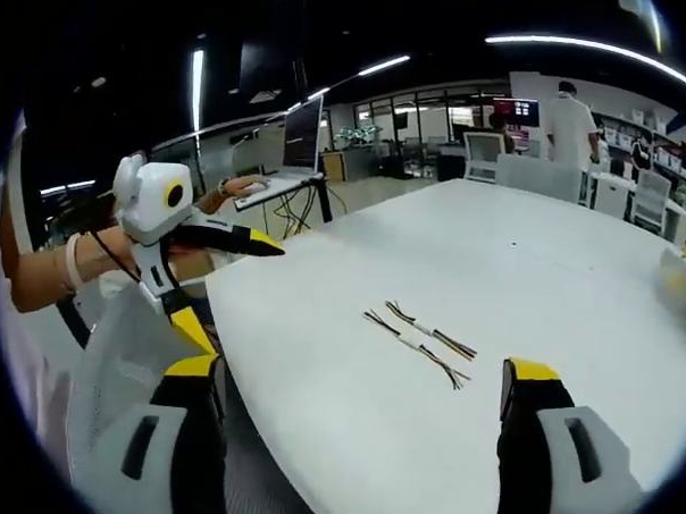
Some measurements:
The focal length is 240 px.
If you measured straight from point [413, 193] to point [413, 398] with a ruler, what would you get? 859 millimetres
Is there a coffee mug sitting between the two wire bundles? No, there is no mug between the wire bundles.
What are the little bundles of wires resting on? They are lying on the white table.
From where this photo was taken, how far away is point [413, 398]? 220 millimetres
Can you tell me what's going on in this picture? A wide-angle view of an office shows gripper jaws near a white table with two small bundles of wires on it, while people stand and sit in the background.
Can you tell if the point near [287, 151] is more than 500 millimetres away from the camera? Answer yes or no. yes
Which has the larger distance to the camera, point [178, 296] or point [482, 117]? point [482, 117]
